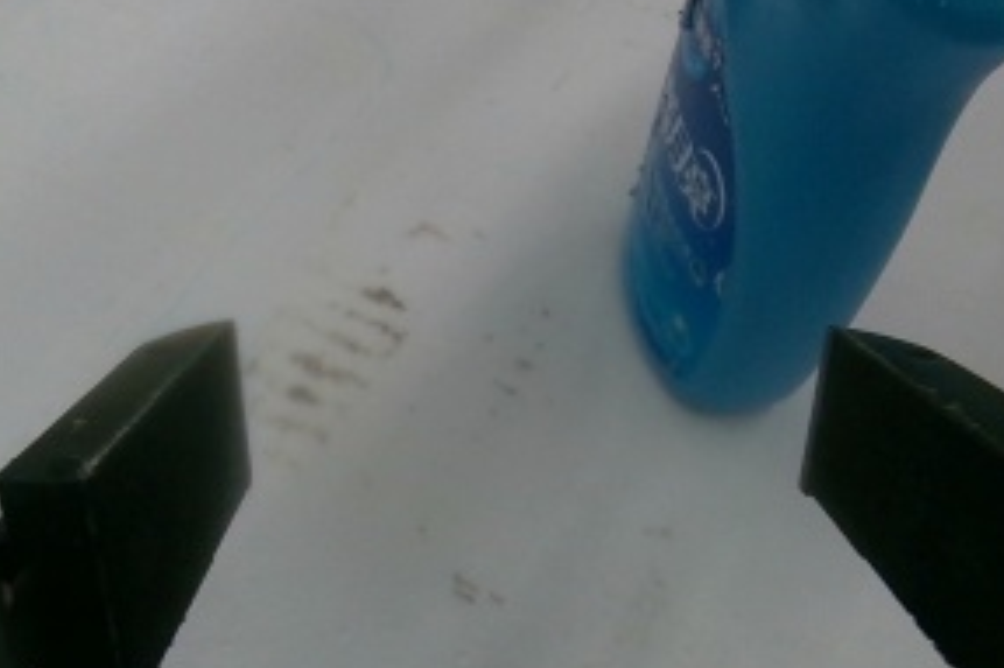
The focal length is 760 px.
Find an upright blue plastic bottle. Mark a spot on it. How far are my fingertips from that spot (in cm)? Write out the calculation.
Where the fingertips would meet: pixel (516, 394), depth ≈ 11.4 cm
Upright blue plastic bottle: pixel (806, 169), depth ≈ 15.9 cm
Ahead = object depth - fingertip depth = 15.9 - 11.4 = 4.5 cm
Right of the fingertips ≈ 6.5 cm
Down from the fingertips ≈ -4.4 cm
Total distance = sqrt(ahead^2 + right^2 + down^2) = sqrt(4.5^2 + 6.5^2 + (-4.4)^2) = 9.0 cm
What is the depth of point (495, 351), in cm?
25.5
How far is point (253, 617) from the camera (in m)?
0.212
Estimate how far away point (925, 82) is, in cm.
13.1
